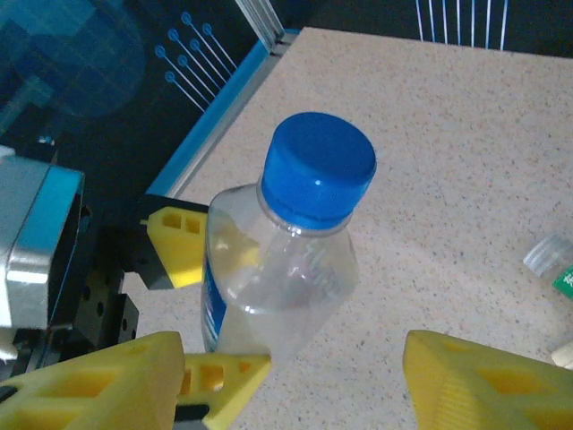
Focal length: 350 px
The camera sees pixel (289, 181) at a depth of 3.7 inches.
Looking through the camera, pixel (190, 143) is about 27.0 inches away.
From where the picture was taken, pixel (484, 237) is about 14.4 inches away.
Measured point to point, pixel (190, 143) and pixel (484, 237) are 21.2 inches apart.
